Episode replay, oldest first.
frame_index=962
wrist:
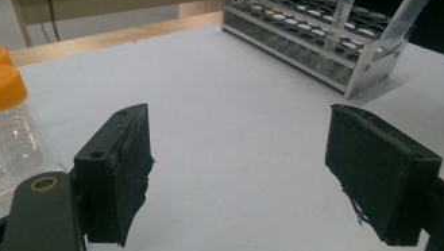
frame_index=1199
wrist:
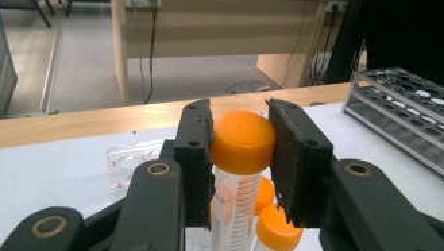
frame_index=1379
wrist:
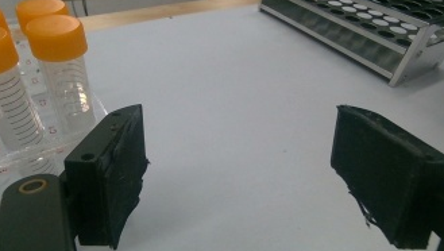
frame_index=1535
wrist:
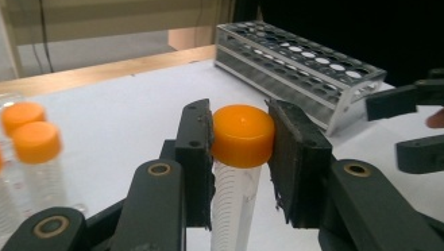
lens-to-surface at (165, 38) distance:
100.5 inches.
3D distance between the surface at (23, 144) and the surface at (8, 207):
1.4 inches.
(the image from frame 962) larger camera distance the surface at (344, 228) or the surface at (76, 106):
The surface at (76, 106).
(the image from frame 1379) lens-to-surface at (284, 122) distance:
10.7 inches.
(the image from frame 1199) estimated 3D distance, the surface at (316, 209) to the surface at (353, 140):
15.3 inches.
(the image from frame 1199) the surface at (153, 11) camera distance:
55.4 inches.
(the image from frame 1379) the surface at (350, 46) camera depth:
14.4 inches.
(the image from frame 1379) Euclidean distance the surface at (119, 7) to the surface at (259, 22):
78.4 inches.
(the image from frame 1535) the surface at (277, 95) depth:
17.1 inches.
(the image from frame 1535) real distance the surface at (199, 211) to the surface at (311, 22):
53.8 inches.
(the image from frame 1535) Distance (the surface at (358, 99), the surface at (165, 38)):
93.9 inches.
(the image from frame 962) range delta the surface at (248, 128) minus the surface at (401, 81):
-4.0 inches.
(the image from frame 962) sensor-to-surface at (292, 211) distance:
8.8 inches.
